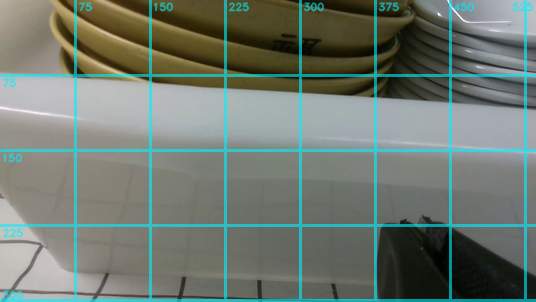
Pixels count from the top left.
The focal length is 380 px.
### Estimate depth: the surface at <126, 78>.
I'd estimate 17 cm.

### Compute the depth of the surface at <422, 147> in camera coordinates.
That's 12 cm.

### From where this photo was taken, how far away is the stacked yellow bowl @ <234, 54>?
Approximately 16 cm.

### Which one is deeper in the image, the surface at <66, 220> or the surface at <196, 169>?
That's the surface at <66, 220>.

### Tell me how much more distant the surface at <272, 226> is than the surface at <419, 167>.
Estimated 4 cm.

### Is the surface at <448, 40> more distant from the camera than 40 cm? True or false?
false

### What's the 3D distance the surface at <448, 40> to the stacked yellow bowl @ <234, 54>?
Best guess: 12 cm.

